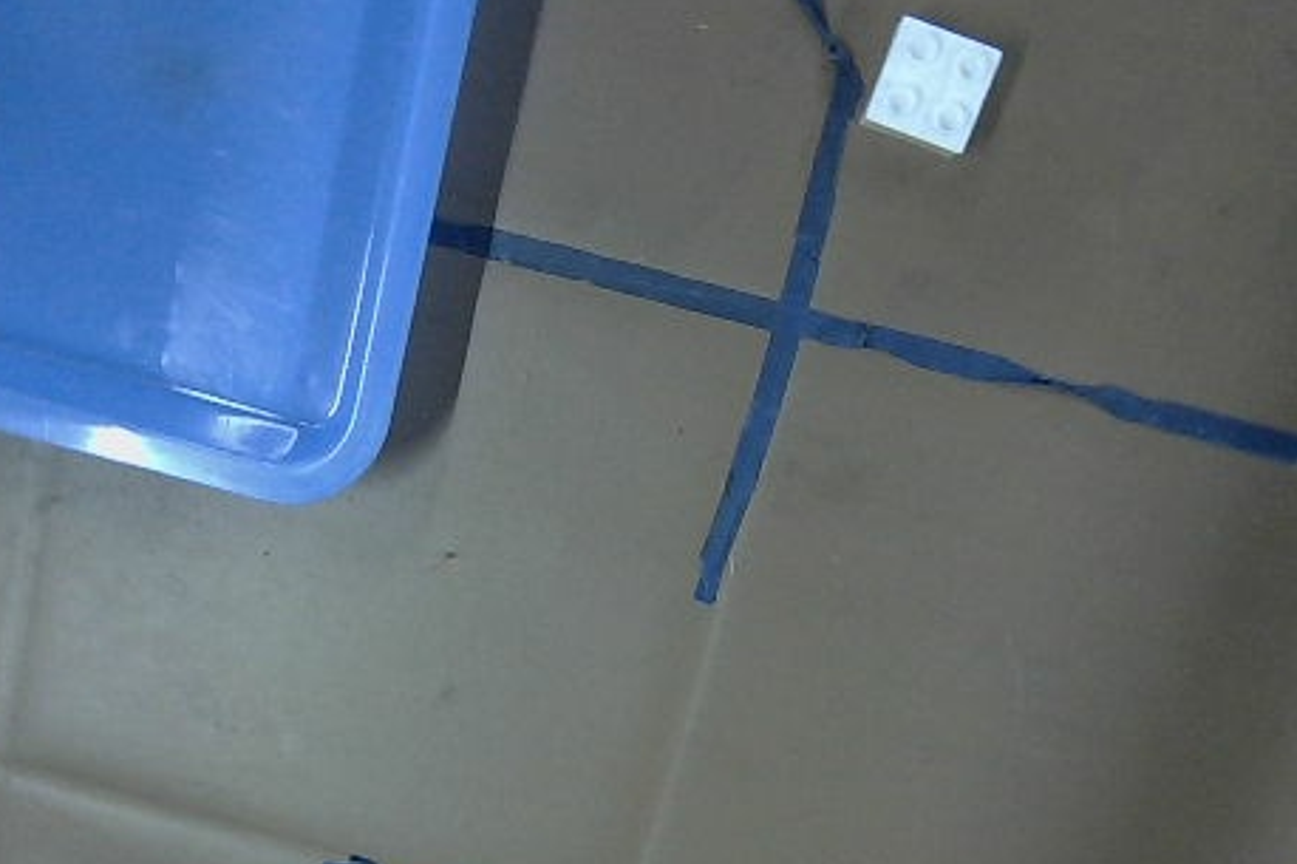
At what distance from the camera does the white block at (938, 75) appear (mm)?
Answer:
399 mm or so.
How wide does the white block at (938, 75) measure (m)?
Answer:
Around 0.032 m across.
